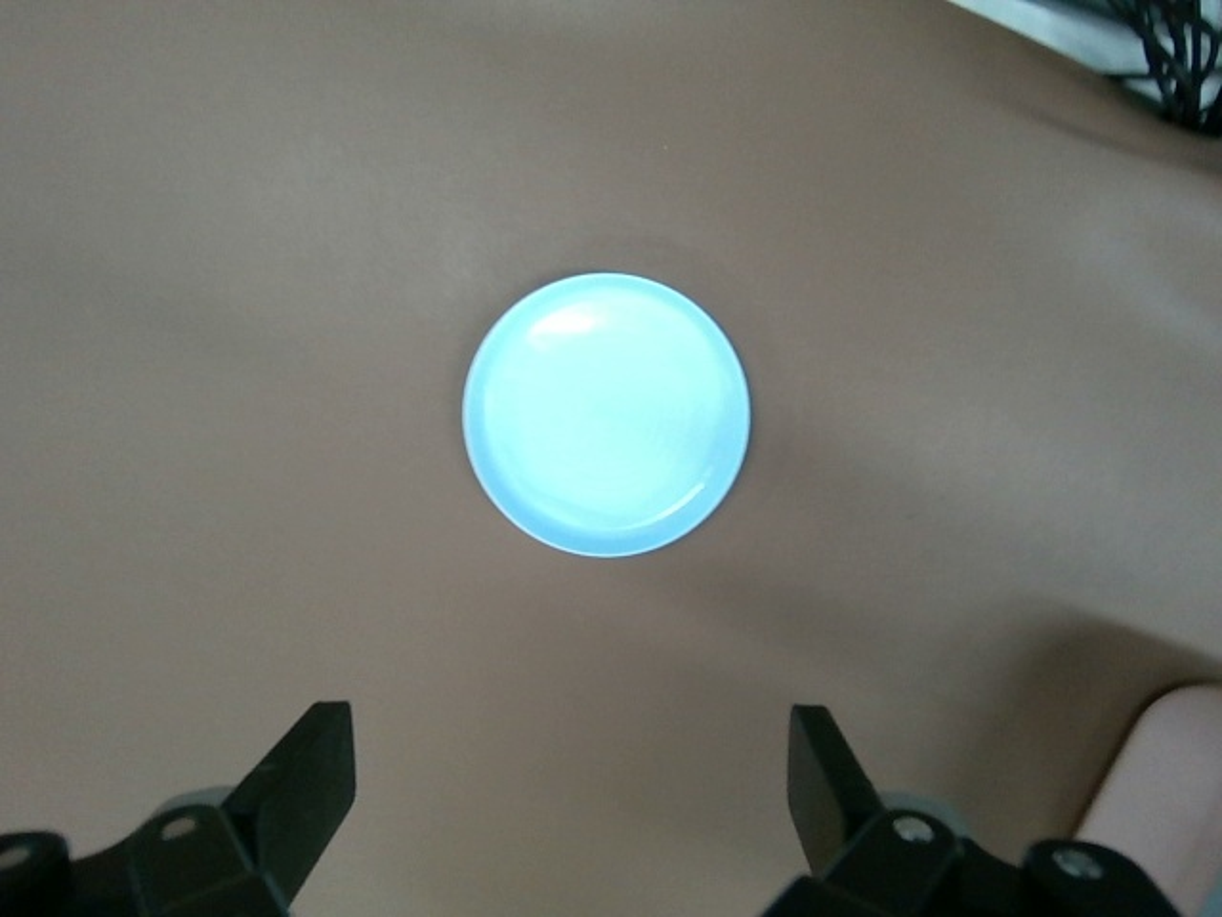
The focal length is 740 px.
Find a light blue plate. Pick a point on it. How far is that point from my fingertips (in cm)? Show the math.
Where the fingertips would meet: at (570, 746), depth ≈ 16.4 cm
Light blue plate: at (604, 400), depth ≈ 49.6 cm
Forward = object depth - fingertip depth = 49.6 - 16.4 = 33.2 cm
Right of the fingertips ≈ 0.2 cm
Down from the fingertips ≈ -10.7 cm
Straight-line distance = √(forward² + right² + down²) = √(33.2² + 0.2² + (-10.7)²) = 34.9 cm
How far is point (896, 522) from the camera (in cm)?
50.9
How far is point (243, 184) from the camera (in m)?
0.484
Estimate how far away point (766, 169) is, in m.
0.477
